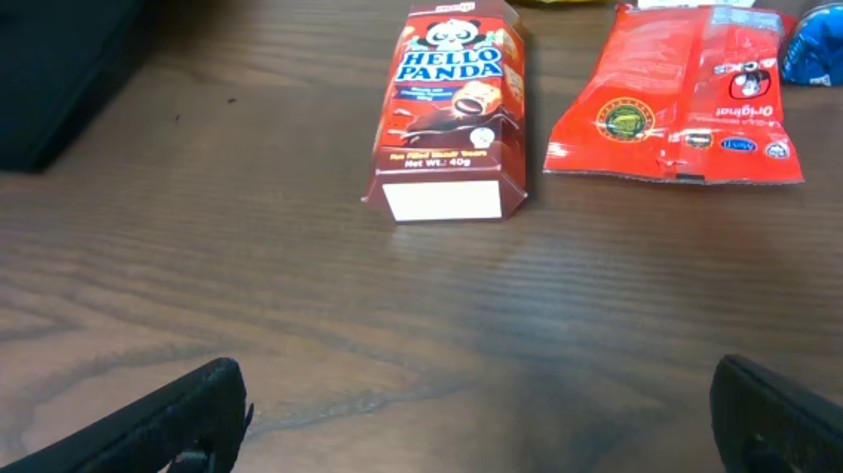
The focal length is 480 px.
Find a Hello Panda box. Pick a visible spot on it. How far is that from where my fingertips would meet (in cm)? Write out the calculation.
Where the fingertips would meet: pixel (469, 395), depth ≈ 9.5 cm
Hello Panda box: pixel (450, 134), depth ≈ 22.1 cm
Ahead = object depth - fingertip depth = 22.1 - 9.5 = 12.6 cm
Right of the fingertips ≈ -0.9 cm
Down from the fingertips ≈ -7.4 cm
Straight-line distance = sqrt(ahead^2 + right^2 + down^2) = sqrt(12.6^2 + (-0.9)^2 + (-7.4)^2) = 14.6 cm
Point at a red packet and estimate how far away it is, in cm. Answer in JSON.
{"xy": [671, 119], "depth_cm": 23.0}
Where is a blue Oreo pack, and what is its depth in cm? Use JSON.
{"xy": [836, 55], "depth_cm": 26.3}
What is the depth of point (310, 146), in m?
0.289
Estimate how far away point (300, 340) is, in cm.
21.9
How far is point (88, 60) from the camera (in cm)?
30.7
